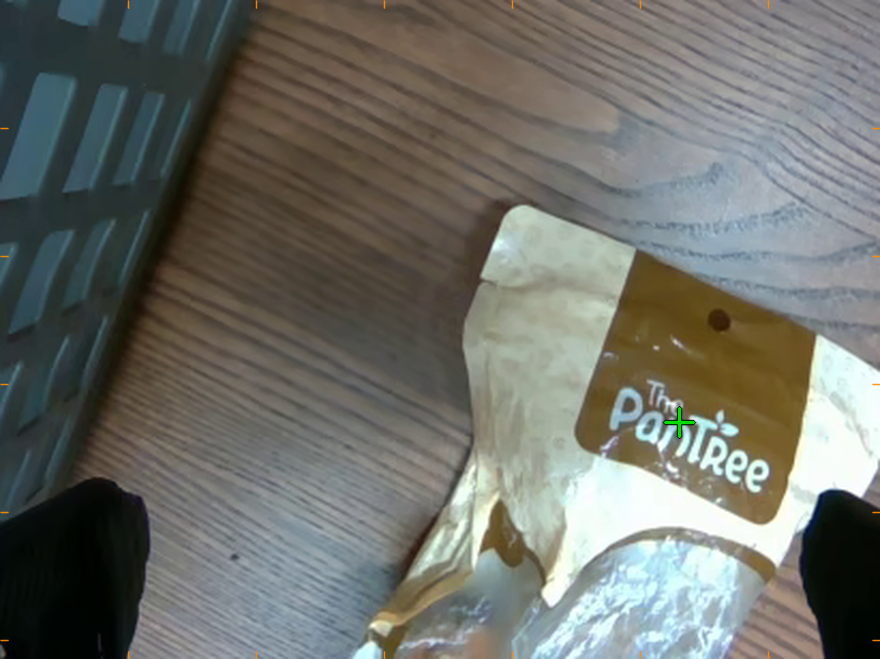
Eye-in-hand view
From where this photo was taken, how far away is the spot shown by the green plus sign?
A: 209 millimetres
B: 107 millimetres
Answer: A
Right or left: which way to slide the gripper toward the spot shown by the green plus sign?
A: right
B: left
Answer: A
